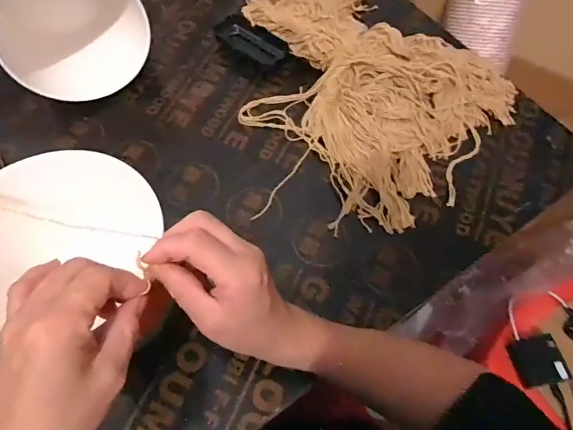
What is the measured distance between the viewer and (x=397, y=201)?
47.2 cm

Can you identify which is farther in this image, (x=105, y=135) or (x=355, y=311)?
(x=105, y=135)

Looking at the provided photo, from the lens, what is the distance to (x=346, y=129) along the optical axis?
1.681ft

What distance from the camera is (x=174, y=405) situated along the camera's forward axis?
15.24 inches

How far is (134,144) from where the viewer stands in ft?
1.708

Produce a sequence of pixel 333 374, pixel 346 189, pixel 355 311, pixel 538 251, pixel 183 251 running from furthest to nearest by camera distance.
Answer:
pixel 538 251, pixel 346 189, pixel 355 311, pixel 333 374, pixel 183 251

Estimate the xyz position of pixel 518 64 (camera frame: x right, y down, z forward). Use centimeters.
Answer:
(63.9, -41.5, 114.6)

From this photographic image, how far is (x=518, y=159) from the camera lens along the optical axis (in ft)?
1.707

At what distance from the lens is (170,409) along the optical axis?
385 millimetres

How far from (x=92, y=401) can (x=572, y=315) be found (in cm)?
81.6

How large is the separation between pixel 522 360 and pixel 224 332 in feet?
2.085

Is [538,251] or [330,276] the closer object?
[330,276]

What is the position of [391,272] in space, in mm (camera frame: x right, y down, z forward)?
(113, 63, 452)

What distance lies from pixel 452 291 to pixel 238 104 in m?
0.595

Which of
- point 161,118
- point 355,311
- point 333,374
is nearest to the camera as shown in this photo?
point 333,374

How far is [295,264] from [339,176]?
0.121 metres

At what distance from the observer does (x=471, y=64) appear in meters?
0.539

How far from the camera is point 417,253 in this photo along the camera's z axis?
46.2 cm

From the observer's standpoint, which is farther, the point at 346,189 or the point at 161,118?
the point at 161,118

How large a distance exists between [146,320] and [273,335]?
0.155 m

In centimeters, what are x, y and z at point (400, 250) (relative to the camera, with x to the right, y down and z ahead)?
(12.7, 3.9, 46.3)

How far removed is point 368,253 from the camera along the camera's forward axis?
46.2 cm

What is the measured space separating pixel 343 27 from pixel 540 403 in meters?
0.678
